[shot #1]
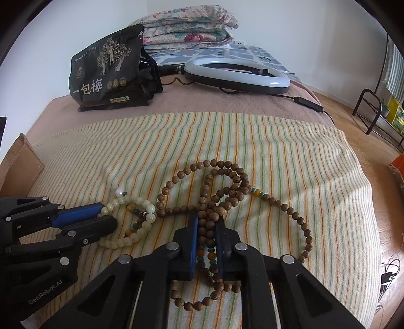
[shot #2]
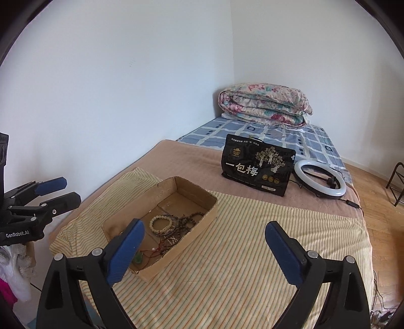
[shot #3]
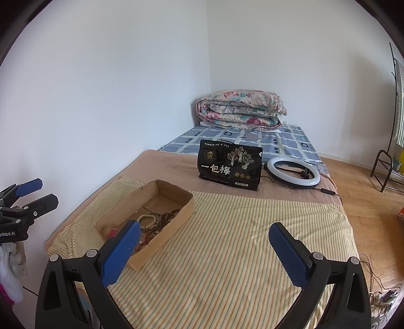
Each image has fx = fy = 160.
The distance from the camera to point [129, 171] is 68.7 centimetres.
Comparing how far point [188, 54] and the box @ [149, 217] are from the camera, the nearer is the box @ [149, 217].
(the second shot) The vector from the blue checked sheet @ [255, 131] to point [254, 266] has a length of 85.5 centimetres.
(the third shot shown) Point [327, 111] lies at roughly 115.9 centimetres from the camera.
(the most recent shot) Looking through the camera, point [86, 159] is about 50.6 centimetres away.
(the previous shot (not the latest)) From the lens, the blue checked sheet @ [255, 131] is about 94.9 centimetres away.
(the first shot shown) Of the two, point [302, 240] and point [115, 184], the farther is point [115, 184].
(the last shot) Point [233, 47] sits 120.8 centimetres from the camera.
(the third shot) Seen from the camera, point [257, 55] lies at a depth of 117.6 centimetres.
